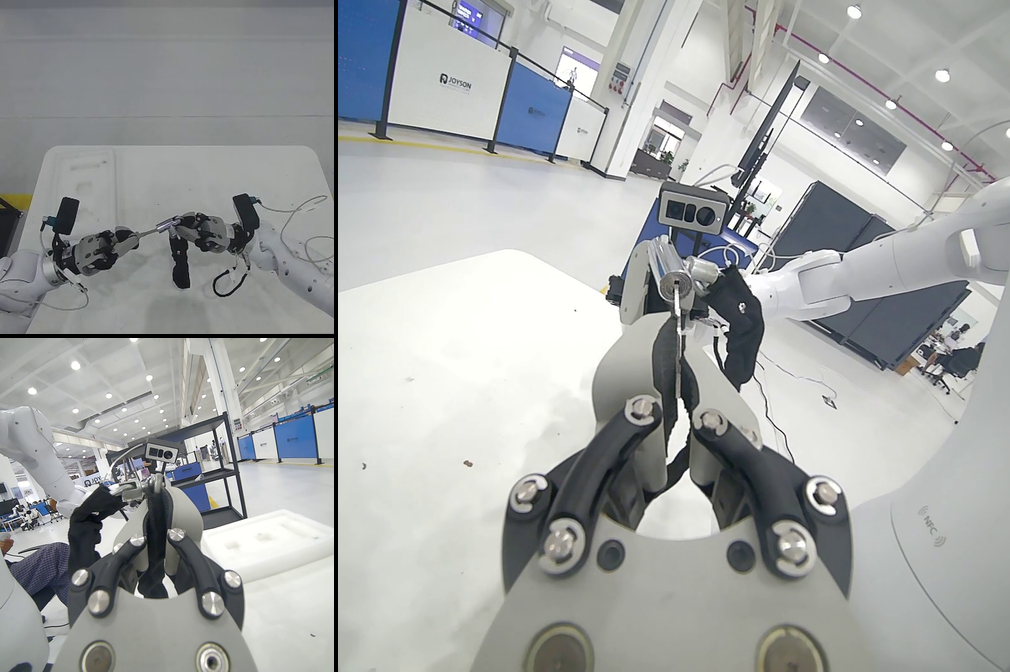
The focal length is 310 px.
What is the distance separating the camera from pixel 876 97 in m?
5.209

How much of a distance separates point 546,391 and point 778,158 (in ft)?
22.799

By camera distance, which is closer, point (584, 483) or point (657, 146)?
point (584, 483)

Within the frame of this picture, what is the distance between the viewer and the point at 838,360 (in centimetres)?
375.3

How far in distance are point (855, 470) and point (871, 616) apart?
6.589ft

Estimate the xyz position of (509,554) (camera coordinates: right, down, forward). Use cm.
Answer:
(-3.4, 4.5, 6.0)

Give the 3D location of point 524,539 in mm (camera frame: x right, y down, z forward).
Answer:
(-32, 43, 63)

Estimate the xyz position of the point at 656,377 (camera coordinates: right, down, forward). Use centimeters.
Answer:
(-0.6, 1.5, 10.8)

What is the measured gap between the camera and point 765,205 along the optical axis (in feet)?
20.416

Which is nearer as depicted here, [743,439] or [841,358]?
[743,439]

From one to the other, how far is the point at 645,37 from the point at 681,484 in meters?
5.984

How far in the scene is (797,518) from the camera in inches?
2.55

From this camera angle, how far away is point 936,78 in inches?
160.03

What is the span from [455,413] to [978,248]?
26.83 inches

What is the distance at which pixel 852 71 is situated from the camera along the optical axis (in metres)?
5.085

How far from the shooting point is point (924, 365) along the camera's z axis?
5.244 metres

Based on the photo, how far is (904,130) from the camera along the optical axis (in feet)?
17.178

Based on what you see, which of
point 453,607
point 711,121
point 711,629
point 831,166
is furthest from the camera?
point 711,121

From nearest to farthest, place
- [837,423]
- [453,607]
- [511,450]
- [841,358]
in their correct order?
1. [453,607]
2. [511,450]
3. [837,423]
4. [841,358]

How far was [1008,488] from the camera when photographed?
207 millimetres

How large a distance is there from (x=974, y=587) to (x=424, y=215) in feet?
8.624

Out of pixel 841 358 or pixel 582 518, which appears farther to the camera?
pixel 841 358

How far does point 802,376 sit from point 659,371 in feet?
9.780
